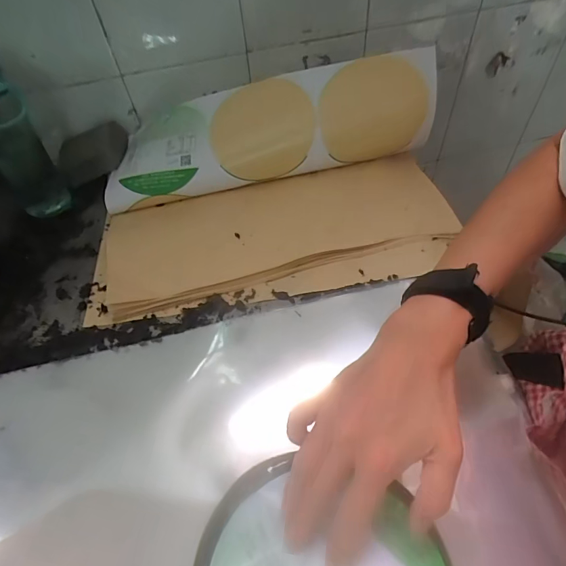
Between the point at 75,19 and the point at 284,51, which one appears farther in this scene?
the point at 284,51

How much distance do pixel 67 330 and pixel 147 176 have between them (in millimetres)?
241

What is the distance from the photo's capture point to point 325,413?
0.274 metres

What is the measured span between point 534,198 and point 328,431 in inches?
8.87

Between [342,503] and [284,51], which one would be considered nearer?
[342,503]

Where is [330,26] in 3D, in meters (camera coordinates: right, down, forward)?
(0.075, -0.410, 0.638)

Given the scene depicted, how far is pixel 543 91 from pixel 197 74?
716 millimetres

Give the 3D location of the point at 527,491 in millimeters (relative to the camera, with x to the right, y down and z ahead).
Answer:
(220, 188, 360)

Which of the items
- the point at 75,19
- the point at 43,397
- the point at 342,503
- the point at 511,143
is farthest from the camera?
the point at 511,143

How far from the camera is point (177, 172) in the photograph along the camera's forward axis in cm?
58.3

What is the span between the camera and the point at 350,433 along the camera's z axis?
25.6cm

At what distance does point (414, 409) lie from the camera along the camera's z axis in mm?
249

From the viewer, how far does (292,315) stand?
46.4 centimetres

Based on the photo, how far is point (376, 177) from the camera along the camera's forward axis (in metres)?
0.618

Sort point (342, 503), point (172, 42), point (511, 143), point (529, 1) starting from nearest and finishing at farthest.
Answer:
point (342, 503) → point (172, 42) → point (529, 1) → point (511, 143)

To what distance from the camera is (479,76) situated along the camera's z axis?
30.01 inches

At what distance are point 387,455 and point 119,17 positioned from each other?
645 mm

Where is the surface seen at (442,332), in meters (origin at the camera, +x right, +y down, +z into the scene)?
(0.105, 0.032, 0.262)

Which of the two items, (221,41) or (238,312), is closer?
(238,312)

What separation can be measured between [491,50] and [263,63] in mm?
430

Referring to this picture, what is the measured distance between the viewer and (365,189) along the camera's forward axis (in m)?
0.616

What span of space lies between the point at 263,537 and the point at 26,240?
54.8cm

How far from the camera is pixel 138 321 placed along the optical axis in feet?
1.643
